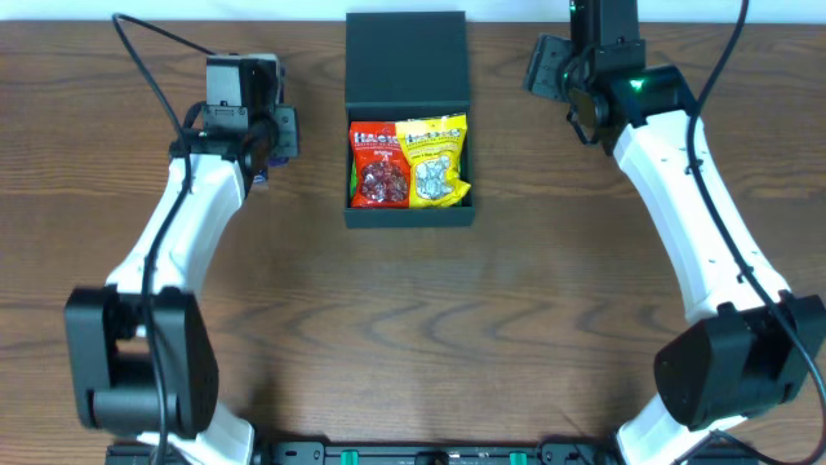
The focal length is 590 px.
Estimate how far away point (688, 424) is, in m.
0.474
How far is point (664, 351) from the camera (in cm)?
49.2
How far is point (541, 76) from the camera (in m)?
0.686
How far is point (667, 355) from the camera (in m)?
0.486
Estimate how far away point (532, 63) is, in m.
0.699
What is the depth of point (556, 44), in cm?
67.1
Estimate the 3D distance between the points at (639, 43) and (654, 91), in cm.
6.8
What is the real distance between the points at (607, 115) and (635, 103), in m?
0.027
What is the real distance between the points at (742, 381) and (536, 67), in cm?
41.0
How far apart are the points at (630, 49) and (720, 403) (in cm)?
32.3
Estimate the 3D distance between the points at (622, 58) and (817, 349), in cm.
29.8
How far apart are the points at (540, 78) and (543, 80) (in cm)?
0.6
